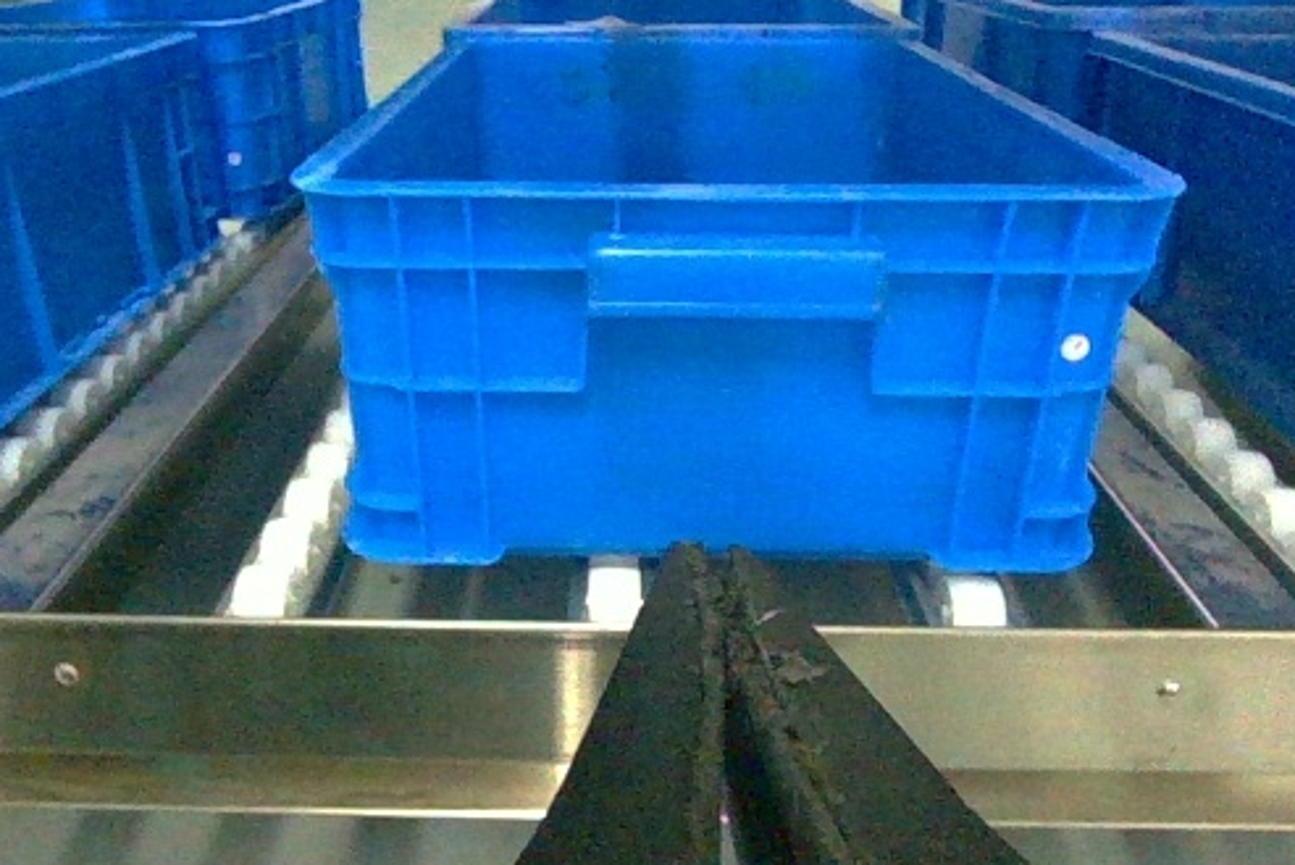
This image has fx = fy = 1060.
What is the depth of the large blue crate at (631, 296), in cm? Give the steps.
Actual size ≈ 29.1 cm
Endpoints: (335, 292), (1126, 304)
Size in the image = √((1126 - 335)² + (304 - 292)²) = 791 px
Depth = focal length × actual size / size in the image = 1060 × 29.1 / 791 = 39.0 cm
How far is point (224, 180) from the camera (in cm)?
84.8
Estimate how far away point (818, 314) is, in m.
0.371
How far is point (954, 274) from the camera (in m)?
0.377
